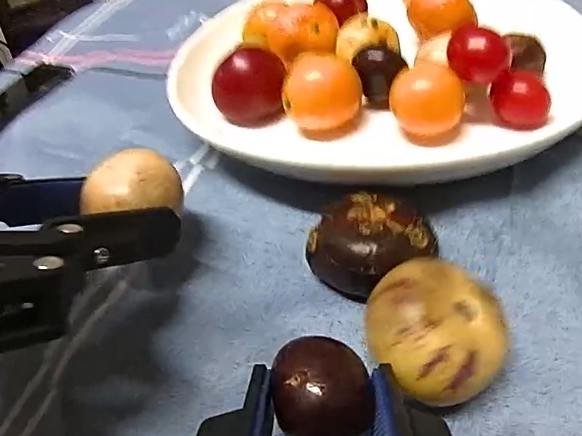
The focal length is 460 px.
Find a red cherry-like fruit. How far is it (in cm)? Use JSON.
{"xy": [246, 84], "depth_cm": 21.8}
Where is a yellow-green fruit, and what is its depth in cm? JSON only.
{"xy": [433, 323], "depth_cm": 12.0}
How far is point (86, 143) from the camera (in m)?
0.275
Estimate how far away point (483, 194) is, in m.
0.187
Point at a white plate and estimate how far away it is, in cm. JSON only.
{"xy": [495, 3], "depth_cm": 27.7}
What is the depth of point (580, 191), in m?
0.181
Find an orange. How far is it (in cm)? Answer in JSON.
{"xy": [436, 10], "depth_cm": 23.6}
